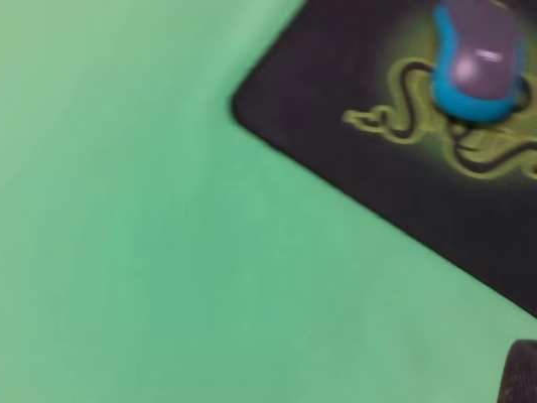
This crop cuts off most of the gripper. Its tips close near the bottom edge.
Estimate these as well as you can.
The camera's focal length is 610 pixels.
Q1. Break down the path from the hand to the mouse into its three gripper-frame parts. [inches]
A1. Right: 6.5 in, up: 0.9 in, forward: 12.0 in

